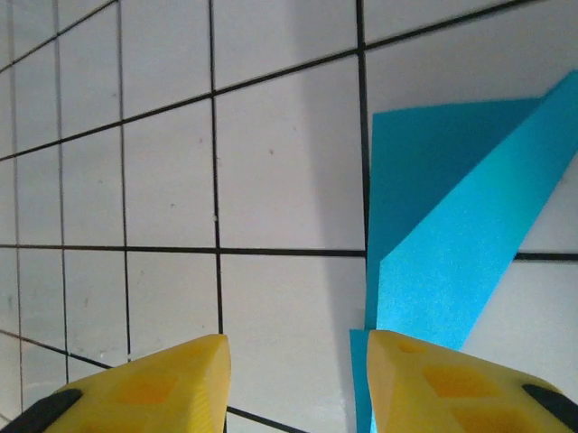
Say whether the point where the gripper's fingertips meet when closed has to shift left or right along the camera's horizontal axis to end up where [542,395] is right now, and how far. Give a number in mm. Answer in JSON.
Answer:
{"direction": "right", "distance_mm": 41}

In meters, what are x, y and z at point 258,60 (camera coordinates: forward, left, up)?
(0.207, 0.017, 0.093)

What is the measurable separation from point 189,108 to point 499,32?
18.0 centimetres

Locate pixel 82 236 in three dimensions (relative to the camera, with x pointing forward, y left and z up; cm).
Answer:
(31.5, 18.3, -1.5)

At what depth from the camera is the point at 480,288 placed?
0.143 metres

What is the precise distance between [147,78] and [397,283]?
23.3 cm

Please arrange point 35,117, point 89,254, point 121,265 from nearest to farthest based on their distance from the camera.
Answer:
point 121,265, point 89,254, point 35,117

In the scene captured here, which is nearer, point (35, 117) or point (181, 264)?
point (181, 264)

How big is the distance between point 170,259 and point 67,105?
195 millimetres

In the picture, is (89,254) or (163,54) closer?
(163,54)

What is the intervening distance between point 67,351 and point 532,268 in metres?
0.377

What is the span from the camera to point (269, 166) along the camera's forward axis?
0.670 feet

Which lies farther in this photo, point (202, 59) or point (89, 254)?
point (89, 254)

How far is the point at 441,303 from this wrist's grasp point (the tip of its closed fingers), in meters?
0.077

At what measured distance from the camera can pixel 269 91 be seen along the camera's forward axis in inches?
8.01

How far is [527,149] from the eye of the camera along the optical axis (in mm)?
129

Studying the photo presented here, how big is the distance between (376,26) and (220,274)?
163 millimetres

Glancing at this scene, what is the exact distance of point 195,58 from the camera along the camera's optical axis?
0.235 m

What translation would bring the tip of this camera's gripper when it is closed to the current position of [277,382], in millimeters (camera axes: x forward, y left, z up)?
(110, 8, -58)

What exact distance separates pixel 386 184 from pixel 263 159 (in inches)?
3.05

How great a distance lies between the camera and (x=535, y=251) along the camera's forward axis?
5.40 inches

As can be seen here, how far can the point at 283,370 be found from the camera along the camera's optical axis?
201 mm

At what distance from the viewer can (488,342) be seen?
146 mm

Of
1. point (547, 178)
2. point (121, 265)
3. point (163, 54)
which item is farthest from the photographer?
point (121, 265)

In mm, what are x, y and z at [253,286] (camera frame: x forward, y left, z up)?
(212, 21, -39)

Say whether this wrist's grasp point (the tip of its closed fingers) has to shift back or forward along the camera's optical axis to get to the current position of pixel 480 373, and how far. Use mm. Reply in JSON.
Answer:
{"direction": "back", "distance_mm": 26}

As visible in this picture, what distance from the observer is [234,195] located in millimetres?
219
